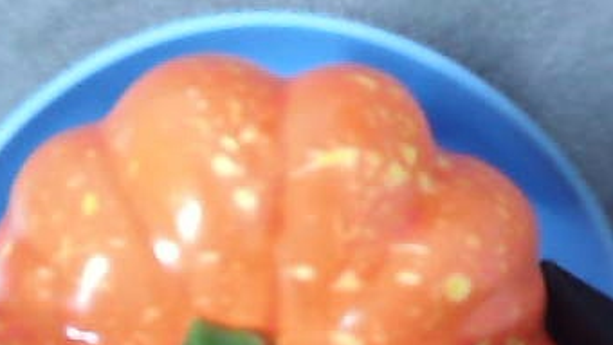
sideways move to the blue bowl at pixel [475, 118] - Right by 4 centimeters.
the blue bowl camera range - 16 centimeters.
